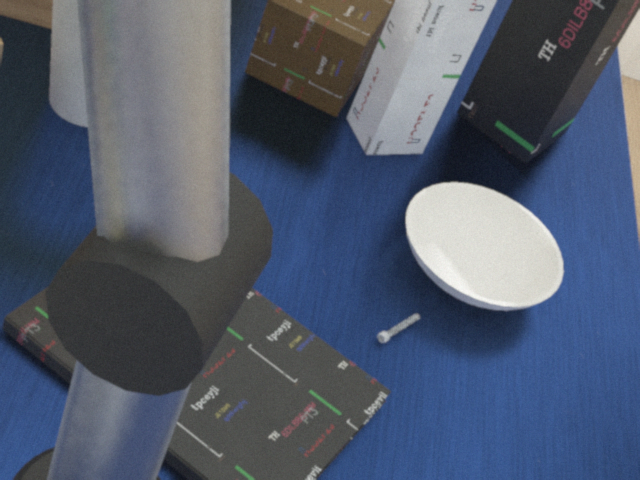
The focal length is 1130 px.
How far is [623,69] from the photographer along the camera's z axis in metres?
2.600

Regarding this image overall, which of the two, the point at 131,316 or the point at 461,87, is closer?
the point at 131,316

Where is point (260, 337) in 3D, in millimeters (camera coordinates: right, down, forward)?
(-33, 53, 618)

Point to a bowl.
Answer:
[483, 246]

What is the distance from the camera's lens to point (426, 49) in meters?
0.718

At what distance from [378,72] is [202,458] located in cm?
31.3

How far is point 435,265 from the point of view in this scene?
711 mm

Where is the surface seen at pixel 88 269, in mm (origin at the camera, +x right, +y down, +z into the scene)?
(-72, 9, 350)

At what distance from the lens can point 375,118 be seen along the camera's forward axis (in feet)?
2.494

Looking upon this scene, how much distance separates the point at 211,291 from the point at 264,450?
22.6cm

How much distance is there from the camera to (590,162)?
85.2cm

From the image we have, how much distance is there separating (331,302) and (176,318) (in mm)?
321

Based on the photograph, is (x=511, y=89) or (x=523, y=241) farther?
(x=511, y=89)

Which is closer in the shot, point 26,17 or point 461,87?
point 26,17

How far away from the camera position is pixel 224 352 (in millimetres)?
603

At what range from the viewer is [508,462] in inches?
24.50

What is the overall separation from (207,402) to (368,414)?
8.8 cm

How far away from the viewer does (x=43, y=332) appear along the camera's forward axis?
57.6 cm
